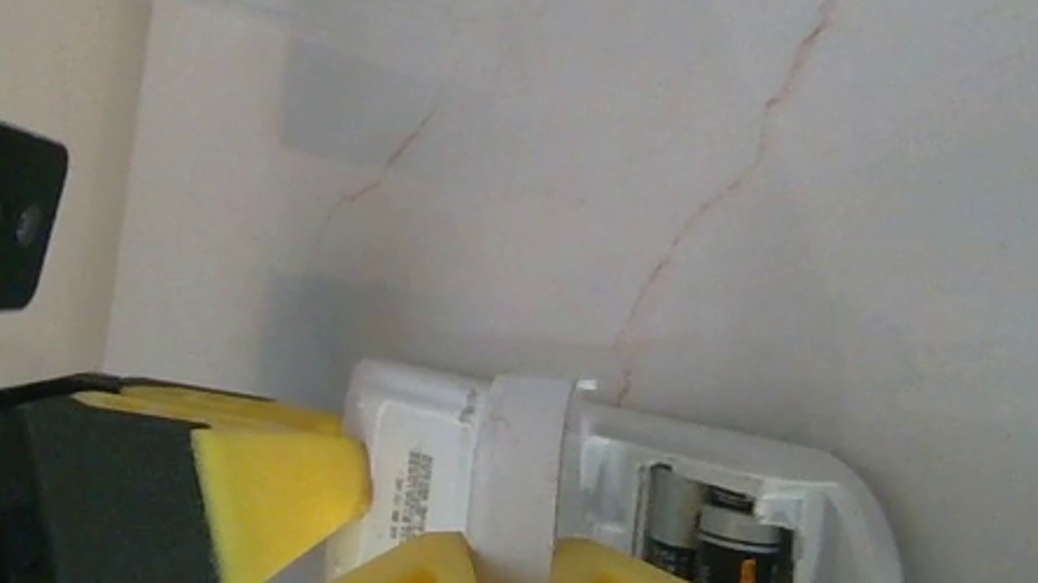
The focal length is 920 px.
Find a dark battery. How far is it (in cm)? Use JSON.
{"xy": [742, 558], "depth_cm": 11.0}
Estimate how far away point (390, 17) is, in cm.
27.0
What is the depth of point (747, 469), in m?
0.11
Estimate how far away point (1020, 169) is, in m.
0.10
